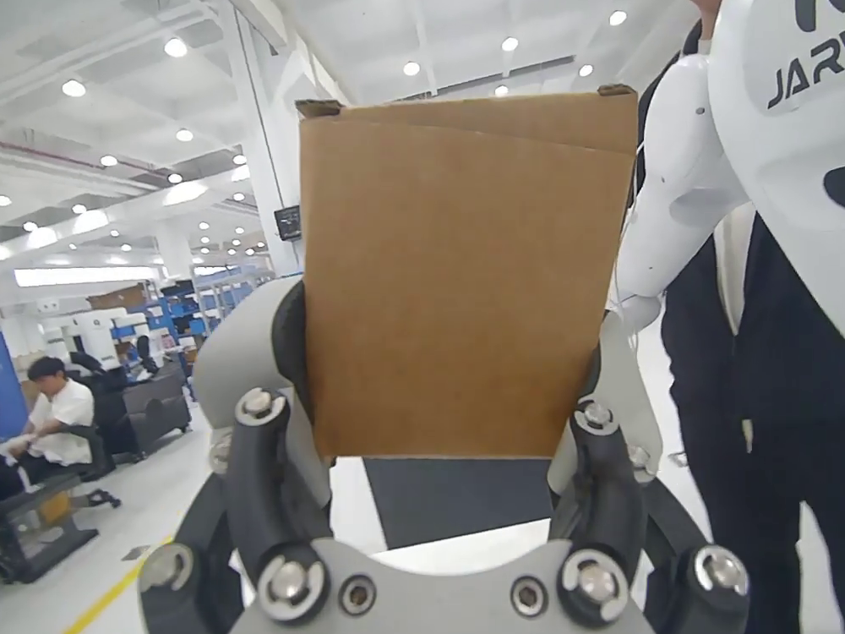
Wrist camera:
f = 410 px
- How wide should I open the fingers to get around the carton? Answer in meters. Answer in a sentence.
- Width-wise, the carton comes in at 0.077 m.
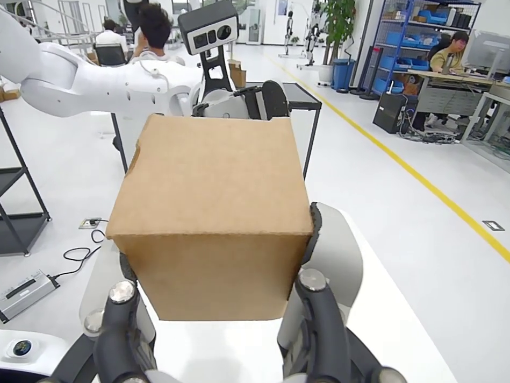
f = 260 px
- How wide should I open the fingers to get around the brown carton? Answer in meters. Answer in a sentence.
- Width-wise, the brown carton comes in at 0.078 m.
